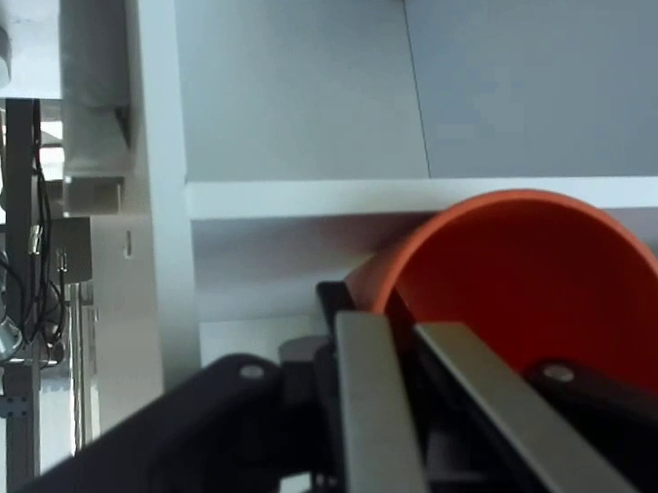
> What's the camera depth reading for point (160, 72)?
approx. 149 millimetres
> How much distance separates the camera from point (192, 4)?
approx. 466 millimetres
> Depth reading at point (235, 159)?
approx. 465 millimetres
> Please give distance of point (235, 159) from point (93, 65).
approx. 296 millimetres
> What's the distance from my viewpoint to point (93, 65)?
approx. 169 millimetres
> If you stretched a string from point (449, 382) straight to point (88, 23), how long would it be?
approx. 131 millimetres
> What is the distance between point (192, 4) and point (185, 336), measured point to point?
approx. 386 millimetres
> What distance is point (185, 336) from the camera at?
approx. 141 millimetres
